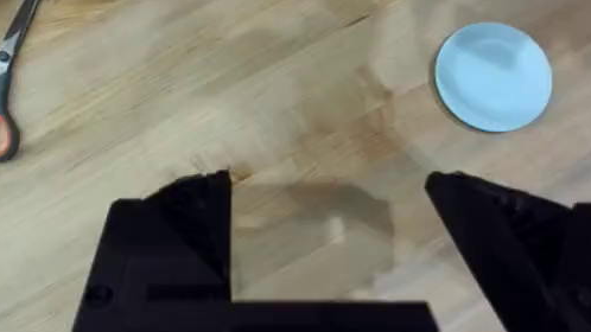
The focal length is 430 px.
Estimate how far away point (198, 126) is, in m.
0.437
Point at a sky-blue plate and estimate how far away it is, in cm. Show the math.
Location: (491, 62)
Opposite edges: (434, 77), (551, 77)
Apparent span = 551 - 434 = 117 px
Actual span ≈ 11.5 cm
Depth = focal length × actual span / apparent span = 430 × 11.5 / 117 = 42.3 cm
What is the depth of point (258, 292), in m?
0.408
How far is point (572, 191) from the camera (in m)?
0.419
